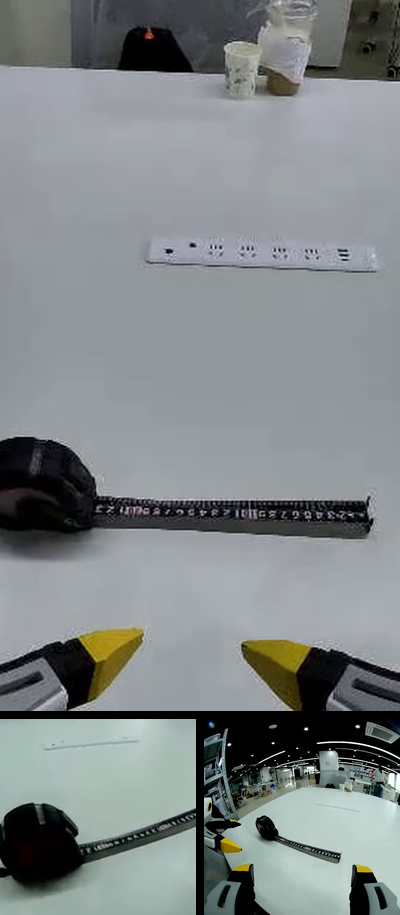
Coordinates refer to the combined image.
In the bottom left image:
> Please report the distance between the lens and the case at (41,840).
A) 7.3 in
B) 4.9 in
A
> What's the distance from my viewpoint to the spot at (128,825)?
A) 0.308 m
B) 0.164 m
A
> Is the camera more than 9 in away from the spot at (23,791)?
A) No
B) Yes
B
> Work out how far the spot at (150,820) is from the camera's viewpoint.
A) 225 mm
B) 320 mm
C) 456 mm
B
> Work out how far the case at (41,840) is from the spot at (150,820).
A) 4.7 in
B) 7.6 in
B
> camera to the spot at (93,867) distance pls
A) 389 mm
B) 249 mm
B
